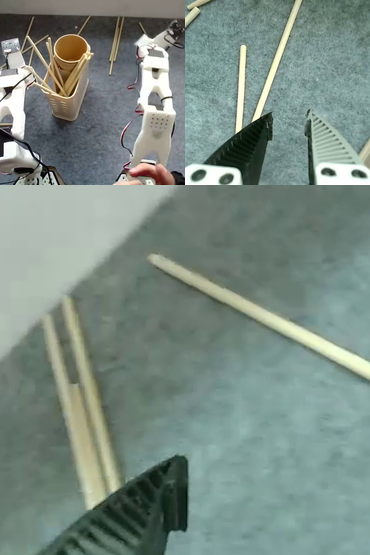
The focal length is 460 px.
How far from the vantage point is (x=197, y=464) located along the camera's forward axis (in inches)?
8.64

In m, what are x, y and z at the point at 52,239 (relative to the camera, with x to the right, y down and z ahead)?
(-0.078, -0.077, 0.278)

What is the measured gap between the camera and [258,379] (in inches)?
8.45

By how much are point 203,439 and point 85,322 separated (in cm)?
11.7

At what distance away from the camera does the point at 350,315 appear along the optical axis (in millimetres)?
199

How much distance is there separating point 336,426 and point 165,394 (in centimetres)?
9.1

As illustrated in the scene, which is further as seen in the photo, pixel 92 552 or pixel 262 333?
pixel 262 333

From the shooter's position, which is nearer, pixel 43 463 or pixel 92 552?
pixel 92 552

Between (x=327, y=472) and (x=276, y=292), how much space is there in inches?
3.47

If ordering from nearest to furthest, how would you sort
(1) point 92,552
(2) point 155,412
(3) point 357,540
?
(1) point 92,552, (3) point 357,540, (2) point 155,412

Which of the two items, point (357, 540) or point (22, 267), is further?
point (22, 267)

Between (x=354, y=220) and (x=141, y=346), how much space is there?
0.415 ft

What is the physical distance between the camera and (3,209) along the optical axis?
25.4cm

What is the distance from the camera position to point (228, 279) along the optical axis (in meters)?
0.240

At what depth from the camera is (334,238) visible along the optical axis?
21.4 centimetres

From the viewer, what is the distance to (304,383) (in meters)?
0.202

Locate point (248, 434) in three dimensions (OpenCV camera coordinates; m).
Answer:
(0.029, 0.030, 0.209)

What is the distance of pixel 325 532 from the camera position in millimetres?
180

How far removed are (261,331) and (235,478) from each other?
0.231ft

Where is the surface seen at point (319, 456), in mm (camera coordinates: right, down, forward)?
(56, 36, 189)

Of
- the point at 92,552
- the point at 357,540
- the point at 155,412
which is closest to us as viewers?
the point at 92,552

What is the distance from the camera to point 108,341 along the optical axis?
10.84 inches

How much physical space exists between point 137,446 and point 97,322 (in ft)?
0.282
